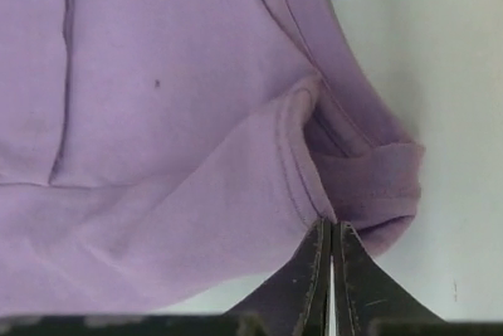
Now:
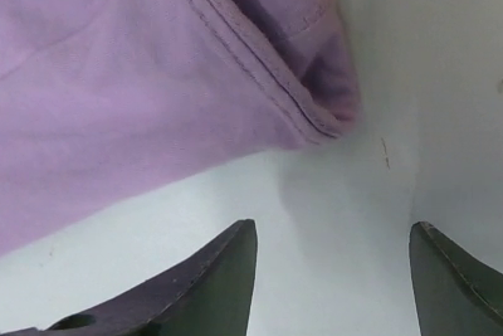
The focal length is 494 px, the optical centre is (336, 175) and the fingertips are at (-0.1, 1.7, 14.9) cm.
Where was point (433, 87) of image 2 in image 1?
[495, 252]
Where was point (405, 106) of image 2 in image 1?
[473, 261]
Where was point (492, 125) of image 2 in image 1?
out of view
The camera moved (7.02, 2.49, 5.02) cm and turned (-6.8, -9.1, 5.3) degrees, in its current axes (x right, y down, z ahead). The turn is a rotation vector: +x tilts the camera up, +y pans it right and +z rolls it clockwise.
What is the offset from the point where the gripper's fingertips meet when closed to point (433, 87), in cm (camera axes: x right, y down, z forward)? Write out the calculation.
In image 1: (495, 252)
Lens distortion: small
Without the rotation = (495, 252) rotated by (6.8, 9.1, -5.3) degrees = (589, 176)
Parallax in x = 589 - 433 = 156 px
Pixels from centre = 589 - 336 = 253 px
Depth = (focal length * move right - pixels from centre * move ahead) / parallax = (494 * 7.02 - 253 * 5.02) / 156 = (3467.88 - 1270.06) / 156 = 2197.82 / 156 = 14.1 cm
Right of the camera = (x - centre x) * depth / focal length = (433 - 336) * 14.1 / 494 = 2.8 cm
Down from the camera = (y - centre y) * depth / focal length = (87 - 175) * 14.1 / 494 = -2.5 cm
Offset = (right, down, depth) - fingertips = (2.8, -2.5, 14.1) - (-0.1, 1.7, 14.9) = (2.9, -4.2, -0.8) cm
Between the fingers? no
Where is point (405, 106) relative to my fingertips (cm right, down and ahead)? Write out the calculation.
In image 1: (473, 261)
Lens distortion: small
Without the rotation = (473, 261) rotated by (6.8, 9.1, -5.3) degrees = (565, 188)
Parallax in x = 565 - 405 = 160 px
Pixels from centre = 565 - 336 = 229 px
Depth = (focal length * move right - pixels from centre * move ahead) / parallax = (494 * 7.02 - 229 * 5.02) / 160 = (3467.88 - 1149.58) / 160 = 2318.3 / 160 = 14.5 cm
Right of the camera = (x - centre x) * depth / focal length = (405 - 336) * 14.5 / 494 = 2.0 cm
Down from the camera = (y - centre y) * depth / focal length = (106 - 175) * 14.5 / 494 = -2.0 cm
Offset = (right, down, depth) - fingertips = (2.0, -2.0, 14.5) - (-0.1, 1.7, 14.9) = (2.1, -3.7, -0.4) cm
Between the fingers? no
